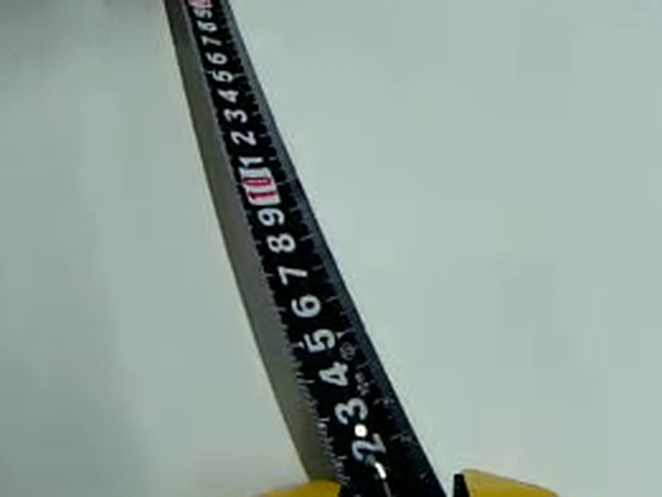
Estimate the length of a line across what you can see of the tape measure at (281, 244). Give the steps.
Physical size ~ 2.6 cm
Endpoints: (237, 264), (318, 228)
Apparent size = sqrt((318 - 237)**2 + (264 - 228)**2) = 89 px
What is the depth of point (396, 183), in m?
0.177
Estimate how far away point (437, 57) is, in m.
0.217
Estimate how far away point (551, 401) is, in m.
0.151
